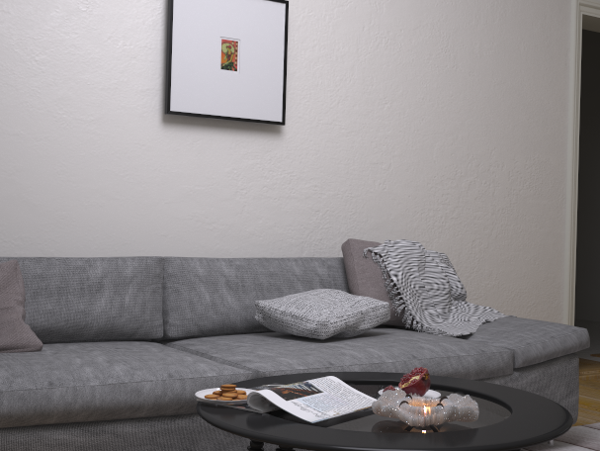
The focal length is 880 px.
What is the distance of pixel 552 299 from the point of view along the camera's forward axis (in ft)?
16.5

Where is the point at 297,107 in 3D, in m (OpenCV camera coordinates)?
(-0.01, -0.56, 4.15)

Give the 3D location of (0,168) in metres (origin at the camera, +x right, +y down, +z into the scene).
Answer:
(-1.17, -0.22, 3.49)

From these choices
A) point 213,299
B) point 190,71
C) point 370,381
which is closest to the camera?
point 370,381

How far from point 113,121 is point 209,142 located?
17.4 inches

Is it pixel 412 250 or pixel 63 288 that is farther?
pixel 412 250

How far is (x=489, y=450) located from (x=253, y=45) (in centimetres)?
258

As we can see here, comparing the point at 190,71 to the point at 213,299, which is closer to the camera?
the point at 213,299

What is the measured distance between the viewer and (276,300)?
11.5ft

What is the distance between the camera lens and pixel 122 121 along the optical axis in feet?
12.2

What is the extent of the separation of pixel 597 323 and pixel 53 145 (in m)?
6.33

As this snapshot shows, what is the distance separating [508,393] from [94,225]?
1.98m

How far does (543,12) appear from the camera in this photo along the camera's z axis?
496 centimetres

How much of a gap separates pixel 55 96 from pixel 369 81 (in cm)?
155

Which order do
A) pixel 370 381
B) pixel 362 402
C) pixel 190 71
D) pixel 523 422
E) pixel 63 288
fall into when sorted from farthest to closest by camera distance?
pixel 190 71
pixel 63 288
pixel 370 381
pixel 362 402
pixel 523 422

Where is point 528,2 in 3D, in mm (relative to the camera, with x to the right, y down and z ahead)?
(1293, -1263, 4896)

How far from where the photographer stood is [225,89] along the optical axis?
3895 mm

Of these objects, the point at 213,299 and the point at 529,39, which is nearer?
the point at 213,299

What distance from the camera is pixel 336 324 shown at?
3257mm

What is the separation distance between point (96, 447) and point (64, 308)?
830mm

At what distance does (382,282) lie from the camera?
12.4 feet

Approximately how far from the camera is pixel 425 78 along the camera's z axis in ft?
14.9

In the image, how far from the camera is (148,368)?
2.69m
